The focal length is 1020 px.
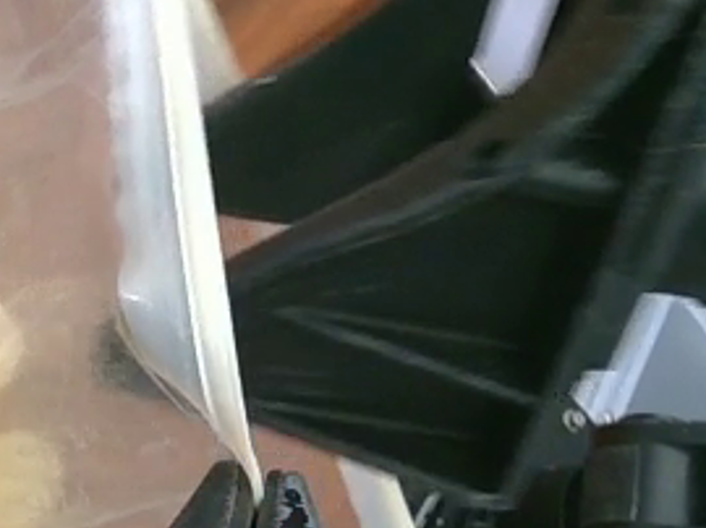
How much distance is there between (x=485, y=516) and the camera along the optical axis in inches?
22.23

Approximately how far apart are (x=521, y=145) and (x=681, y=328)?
25.18 inches

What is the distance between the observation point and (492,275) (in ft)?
0.58

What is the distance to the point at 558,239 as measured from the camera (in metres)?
0.17

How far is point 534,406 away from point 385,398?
27 millimetres

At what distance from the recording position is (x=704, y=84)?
0.507 feet

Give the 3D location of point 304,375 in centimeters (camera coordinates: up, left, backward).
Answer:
(-2.0, 0.9, -18.6)

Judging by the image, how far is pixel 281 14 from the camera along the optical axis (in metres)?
0.59

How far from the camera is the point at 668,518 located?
47.1cm

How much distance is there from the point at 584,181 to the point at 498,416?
1.84 inches

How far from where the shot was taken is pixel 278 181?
25.8 centimetres

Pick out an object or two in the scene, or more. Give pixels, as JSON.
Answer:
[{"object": "zipper", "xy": [173, 181]}]

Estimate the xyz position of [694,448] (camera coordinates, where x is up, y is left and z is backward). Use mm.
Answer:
(-87, -161, -483)

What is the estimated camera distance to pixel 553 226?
0.17 metres
